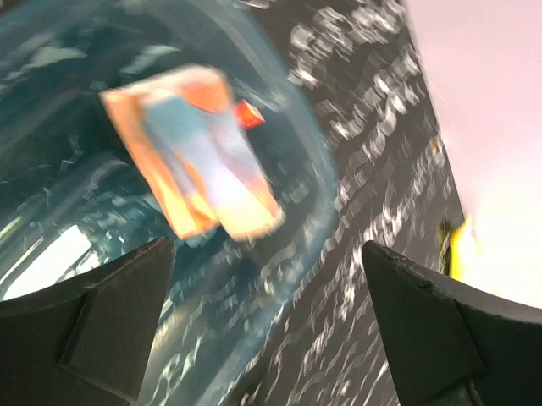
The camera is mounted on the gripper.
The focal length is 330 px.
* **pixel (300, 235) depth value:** 38.7 centimeters.
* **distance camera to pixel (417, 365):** 9.6 centimeters.
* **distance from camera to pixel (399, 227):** 51.6 centimeters.
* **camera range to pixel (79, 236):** 24.6 centimeters.
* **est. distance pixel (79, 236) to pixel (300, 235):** 22.7 centimeters.
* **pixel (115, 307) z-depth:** 9.6 centimeters.
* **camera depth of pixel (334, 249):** 42.9 centimeters.
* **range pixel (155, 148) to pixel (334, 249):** 26.8 centimeters.
